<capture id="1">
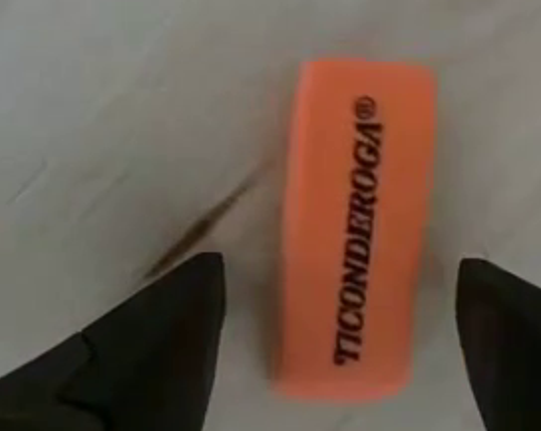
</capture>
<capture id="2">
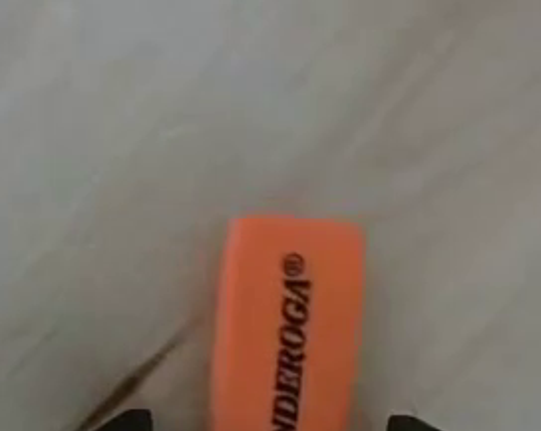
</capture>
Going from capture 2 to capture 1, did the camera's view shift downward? yes
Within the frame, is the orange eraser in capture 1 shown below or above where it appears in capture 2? above
